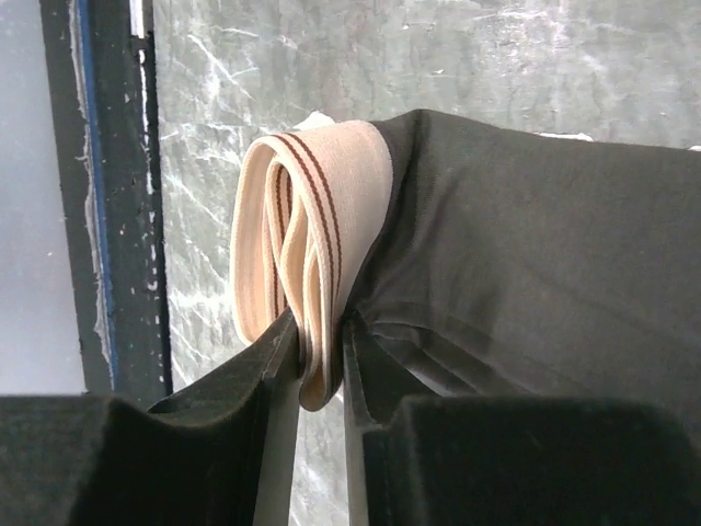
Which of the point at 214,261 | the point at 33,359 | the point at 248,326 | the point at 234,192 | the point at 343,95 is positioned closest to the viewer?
the point at 248,326

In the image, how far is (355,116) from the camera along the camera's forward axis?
0.568 feet

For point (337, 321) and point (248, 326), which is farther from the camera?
point (248, 326)

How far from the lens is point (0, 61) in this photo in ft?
1.202

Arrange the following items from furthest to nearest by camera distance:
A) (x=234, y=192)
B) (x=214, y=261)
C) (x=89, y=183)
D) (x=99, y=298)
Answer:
(x=99, y=298)
(x=89, y=183)
(x=214, y=261)
(x=234, y=192)

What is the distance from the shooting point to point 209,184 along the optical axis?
234mm

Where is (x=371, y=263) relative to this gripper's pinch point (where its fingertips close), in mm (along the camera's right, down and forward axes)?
(16, -18, 8)

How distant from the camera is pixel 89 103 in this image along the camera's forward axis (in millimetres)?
287

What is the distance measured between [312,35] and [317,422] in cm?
16.4

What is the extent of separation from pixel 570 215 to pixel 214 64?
16.8 centimetres

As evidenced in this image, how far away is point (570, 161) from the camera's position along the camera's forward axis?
130mm

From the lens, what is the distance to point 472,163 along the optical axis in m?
0.146

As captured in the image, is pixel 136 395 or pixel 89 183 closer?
pixel 89 183

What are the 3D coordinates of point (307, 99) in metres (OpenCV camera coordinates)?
(-0.017, -0.064, 0.185)

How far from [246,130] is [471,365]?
0.449 feet

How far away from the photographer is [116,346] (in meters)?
0.331

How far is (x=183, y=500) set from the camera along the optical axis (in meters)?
0.048

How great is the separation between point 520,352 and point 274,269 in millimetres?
79

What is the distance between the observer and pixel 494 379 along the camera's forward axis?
0.153 meters

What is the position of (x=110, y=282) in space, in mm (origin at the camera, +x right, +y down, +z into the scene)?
(-163, 13, 317)

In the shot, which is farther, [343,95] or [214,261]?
[214,261]

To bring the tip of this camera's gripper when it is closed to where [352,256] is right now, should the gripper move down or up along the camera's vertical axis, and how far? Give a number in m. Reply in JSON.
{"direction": "up", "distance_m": 0.020}

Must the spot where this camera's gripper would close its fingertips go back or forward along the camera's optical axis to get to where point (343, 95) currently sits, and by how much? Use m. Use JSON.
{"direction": "forward", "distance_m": 0.026}

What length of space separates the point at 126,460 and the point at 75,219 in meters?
0.343

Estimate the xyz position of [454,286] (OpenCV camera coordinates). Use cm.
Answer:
(3.4, 0.8, 15.8)

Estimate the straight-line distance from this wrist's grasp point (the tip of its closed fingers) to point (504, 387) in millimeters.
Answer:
61

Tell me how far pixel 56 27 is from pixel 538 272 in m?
0.323
